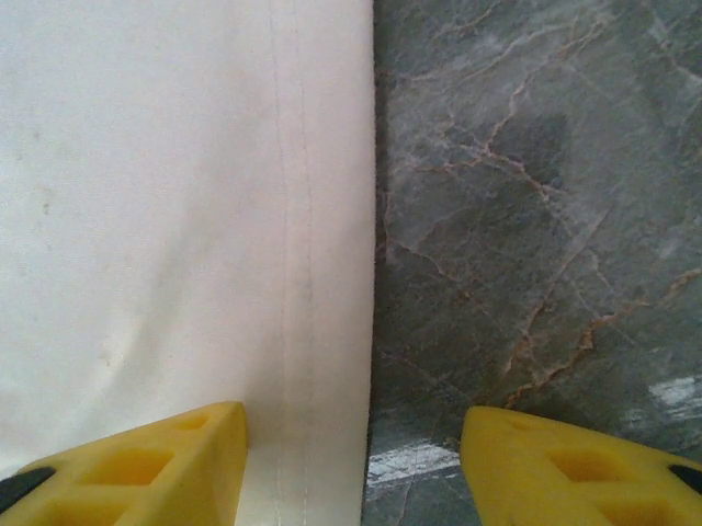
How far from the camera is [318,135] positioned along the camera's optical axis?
0.284 feet

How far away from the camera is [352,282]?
0.090 m

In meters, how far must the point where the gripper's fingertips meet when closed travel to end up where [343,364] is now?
0.012

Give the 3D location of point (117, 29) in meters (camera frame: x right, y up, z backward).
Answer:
(-0.053, 0.052, -0.095)

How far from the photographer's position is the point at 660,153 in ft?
0.237

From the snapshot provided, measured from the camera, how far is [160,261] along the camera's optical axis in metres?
0.103

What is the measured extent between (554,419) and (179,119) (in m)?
0.101

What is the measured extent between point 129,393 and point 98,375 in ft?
0.036

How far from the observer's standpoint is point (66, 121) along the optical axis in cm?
10.3

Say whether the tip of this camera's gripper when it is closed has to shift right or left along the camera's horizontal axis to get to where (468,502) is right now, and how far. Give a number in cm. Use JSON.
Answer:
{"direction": "right", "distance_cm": 2.4}

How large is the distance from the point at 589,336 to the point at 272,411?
7.0cm

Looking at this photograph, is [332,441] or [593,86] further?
[332,441]

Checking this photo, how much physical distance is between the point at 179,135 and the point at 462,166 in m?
0.062

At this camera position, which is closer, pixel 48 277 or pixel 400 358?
pixel 400 358

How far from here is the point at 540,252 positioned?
80mm

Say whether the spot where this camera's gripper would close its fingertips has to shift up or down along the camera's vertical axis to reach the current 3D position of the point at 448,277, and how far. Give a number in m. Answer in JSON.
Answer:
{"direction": "up", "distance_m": 0.032}

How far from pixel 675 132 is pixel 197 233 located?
0.312 ft

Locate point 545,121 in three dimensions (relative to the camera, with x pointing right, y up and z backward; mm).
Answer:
(34, 25, -76)

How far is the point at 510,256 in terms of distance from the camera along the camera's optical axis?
82 millimetres

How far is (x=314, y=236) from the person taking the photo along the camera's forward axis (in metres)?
0.091

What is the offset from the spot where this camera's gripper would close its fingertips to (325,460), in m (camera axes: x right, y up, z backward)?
(-0.008, -0.012, -0.007)

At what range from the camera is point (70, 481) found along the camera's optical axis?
6.0cm

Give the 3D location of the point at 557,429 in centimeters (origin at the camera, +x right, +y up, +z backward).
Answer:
(3.6, -3.0, -7.5)

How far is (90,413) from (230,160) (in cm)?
8.4

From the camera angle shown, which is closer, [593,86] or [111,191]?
[593,86]
